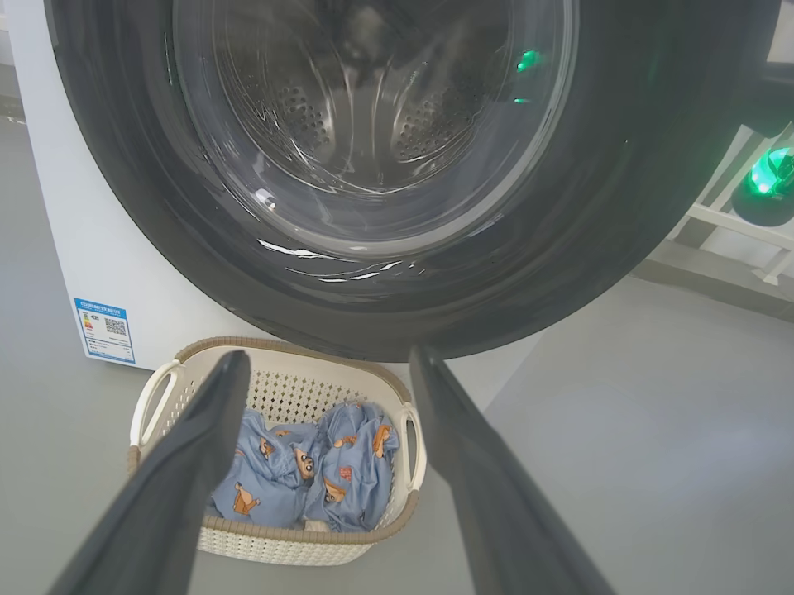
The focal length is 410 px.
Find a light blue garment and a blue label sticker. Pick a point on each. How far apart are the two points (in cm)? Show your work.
Light blue garment: at (350, 490), depth ~ 44.4 cm
Blue label sticker: at (103, 319), depth ~ 52.8 cm
Gap in the image plane ~ 36.3 cm
Depth gap = 52.8 - 44.4 = 8.4 cm
Total distance = sqrt(gap in the image plane**2 + depth gap**2) = sqrt(36.3**2 + 8.4**2) = 37.3 cm
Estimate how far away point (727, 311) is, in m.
1.171
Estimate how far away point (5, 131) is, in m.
1.088
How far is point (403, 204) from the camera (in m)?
0.422
